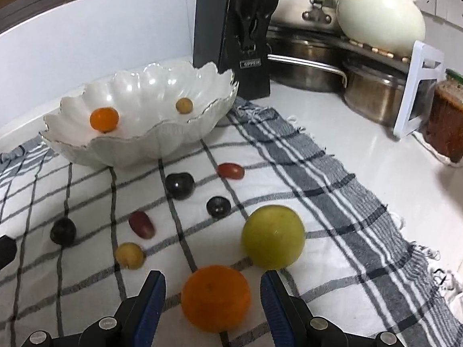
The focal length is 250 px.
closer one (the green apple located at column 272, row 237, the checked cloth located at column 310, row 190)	green apple
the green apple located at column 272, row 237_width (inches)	2
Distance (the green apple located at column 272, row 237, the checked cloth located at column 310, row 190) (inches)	4
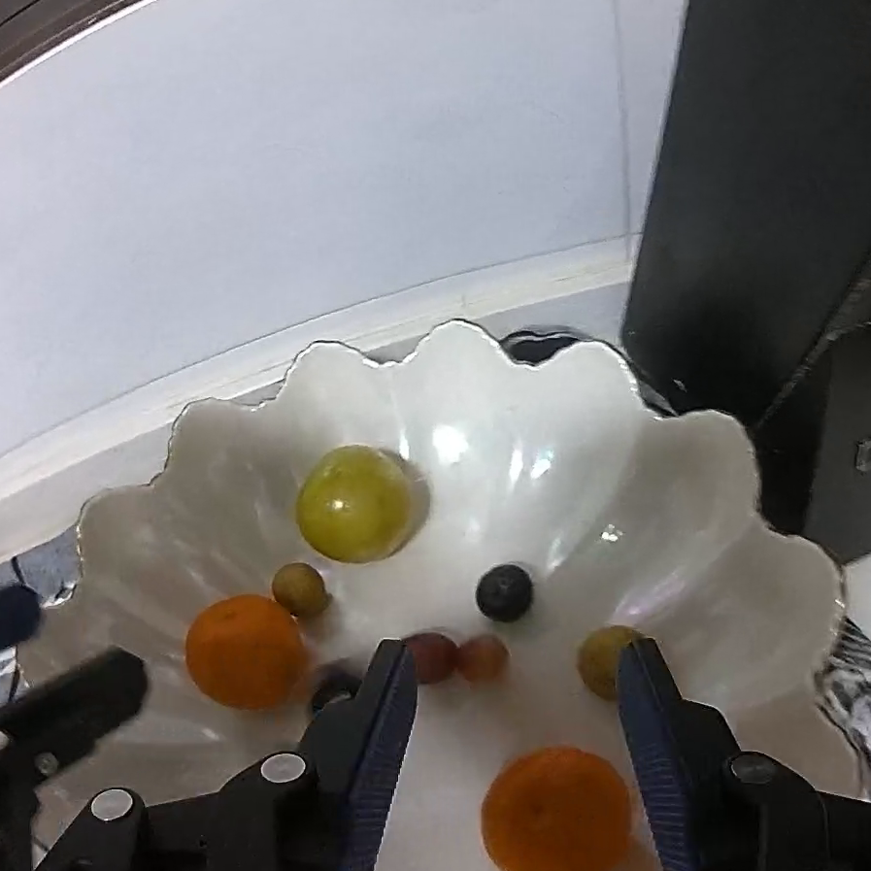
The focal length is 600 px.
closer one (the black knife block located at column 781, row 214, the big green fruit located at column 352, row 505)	black knife block
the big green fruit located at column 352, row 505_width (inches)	2
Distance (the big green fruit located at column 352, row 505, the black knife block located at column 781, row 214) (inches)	7
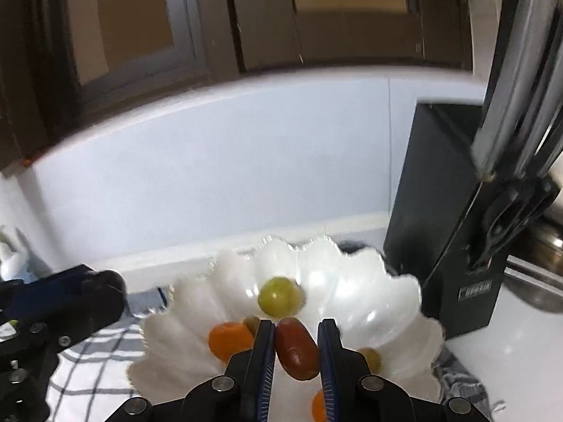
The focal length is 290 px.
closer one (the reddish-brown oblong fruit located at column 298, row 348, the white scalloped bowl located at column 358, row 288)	reddish-brown oblong fruit
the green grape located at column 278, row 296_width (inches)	2
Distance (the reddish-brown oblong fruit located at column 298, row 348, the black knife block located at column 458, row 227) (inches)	6
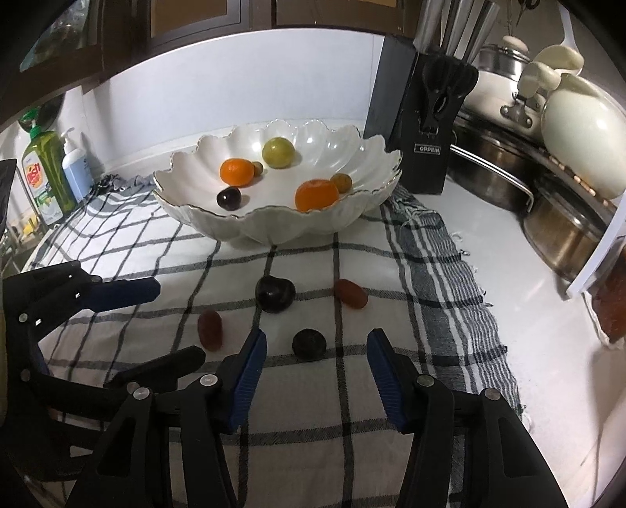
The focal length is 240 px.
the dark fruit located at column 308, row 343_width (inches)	1
